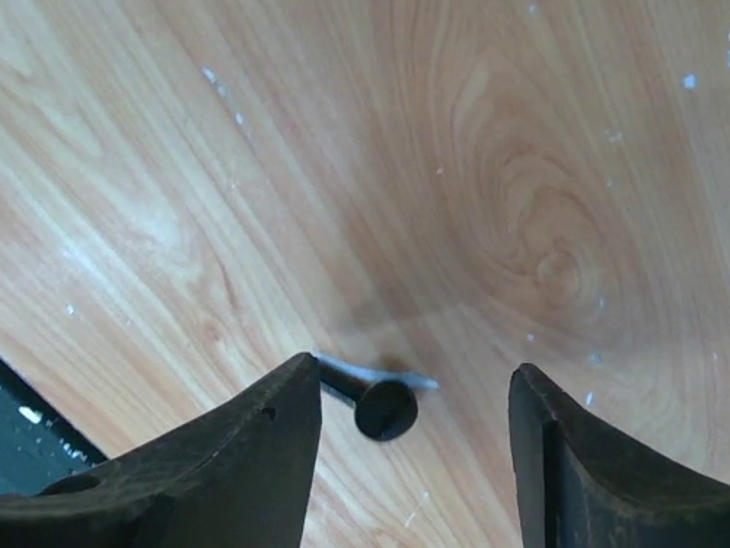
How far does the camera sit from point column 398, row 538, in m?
Roughly 0.210 meters.

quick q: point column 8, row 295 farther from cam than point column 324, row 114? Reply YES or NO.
YES.

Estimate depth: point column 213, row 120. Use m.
0.136 meters, roughly.

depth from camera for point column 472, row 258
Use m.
I'd estimate 0.139 meters.

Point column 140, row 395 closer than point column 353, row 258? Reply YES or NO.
NO.

